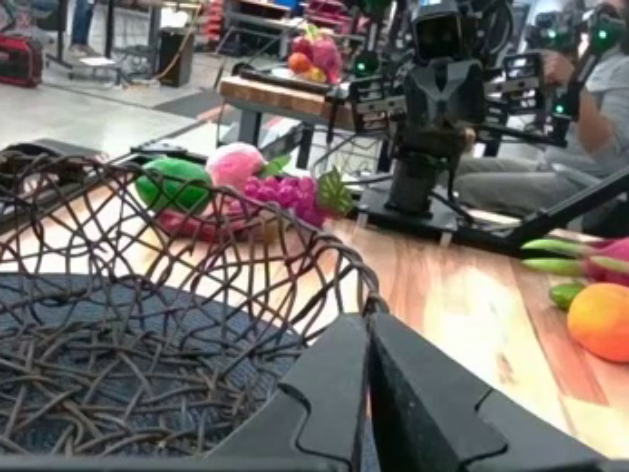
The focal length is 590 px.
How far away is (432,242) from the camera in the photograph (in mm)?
734

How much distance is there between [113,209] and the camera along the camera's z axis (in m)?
0.638

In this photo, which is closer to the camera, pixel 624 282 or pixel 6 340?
pixel 6 340

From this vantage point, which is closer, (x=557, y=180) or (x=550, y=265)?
(x=550, y=265)

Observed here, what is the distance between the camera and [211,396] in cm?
36.0

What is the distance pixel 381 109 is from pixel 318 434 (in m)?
0.600

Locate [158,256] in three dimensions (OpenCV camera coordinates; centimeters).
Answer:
(-13.3, 1.8, 50.2)

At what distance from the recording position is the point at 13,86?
15.530 ft

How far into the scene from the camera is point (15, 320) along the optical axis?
39.9 cm

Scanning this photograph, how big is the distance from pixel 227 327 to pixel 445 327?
7.98 inches

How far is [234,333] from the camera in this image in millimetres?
439

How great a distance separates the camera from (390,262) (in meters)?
0.647

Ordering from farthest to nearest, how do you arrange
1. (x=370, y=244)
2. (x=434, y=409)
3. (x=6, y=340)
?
(x=370, y=244) → (x=6, y=340) → (x=434, y=409)

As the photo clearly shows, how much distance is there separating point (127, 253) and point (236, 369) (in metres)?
0.210

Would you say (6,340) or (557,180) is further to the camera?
(557,180)

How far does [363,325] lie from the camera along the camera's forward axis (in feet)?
0.322

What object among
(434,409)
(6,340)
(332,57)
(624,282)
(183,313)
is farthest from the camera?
(332,57)

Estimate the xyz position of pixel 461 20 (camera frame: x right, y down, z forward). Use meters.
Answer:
(0.140, -0.205, 0.559)

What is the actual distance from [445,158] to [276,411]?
69.4 cm

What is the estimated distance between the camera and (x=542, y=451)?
0.194 ft

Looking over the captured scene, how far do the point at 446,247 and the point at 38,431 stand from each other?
20.59 inches

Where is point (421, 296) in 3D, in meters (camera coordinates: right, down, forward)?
(0.106, 0.060, 0.580)

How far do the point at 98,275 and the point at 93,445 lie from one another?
203mm
